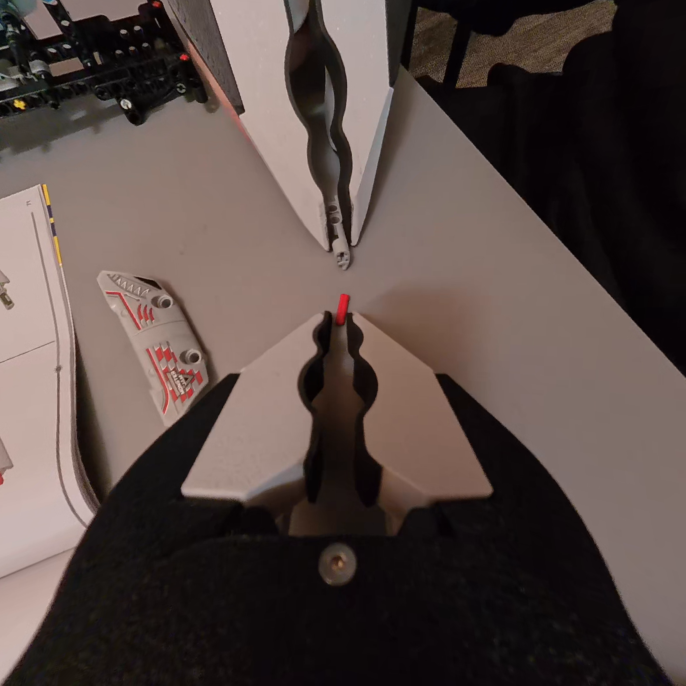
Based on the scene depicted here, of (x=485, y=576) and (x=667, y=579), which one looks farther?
(x=667, y=579)

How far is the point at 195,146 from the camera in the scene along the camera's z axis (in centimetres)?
18.7

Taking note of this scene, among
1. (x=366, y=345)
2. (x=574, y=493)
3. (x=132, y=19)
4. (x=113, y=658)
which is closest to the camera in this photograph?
(x=113, y=658)

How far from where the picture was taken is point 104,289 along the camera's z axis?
0.146 meters

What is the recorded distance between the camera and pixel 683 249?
154mm

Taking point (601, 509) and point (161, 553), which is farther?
point (601, 509)

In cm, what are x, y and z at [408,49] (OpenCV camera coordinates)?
(12.9, -58.1, 63.6)

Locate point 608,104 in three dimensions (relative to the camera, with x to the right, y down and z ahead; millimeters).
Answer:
(155, -139, 188)

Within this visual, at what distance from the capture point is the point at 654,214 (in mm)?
163

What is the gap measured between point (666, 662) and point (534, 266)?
6.48 inches

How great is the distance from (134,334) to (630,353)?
0.227 m

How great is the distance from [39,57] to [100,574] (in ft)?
0.868

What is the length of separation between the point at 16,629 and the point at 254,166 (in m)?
0.226

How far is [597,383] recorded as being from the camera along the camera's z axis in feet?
0.469

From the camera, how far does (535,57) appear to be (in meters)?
1.176

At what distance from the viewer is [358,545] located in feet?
0.170

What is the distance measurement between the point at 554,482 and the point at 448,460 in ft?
0.071

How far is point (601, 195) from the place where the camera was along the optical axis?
184 mm

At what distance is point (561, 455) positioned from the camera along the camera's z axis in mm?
135

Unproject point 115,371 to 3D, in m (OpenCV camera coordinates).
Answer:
(-0.111, 0.014, 0.151)

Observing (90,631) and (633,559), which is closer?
(90,631)

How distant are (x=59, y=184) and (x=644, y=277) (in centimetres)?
32.8

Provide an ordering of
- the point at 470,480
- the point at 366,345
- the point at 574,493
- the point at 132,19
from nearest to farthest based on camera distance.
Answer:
the point at 470,480 → the point at 366,345 → the point at 574,493 → the point at 132,19
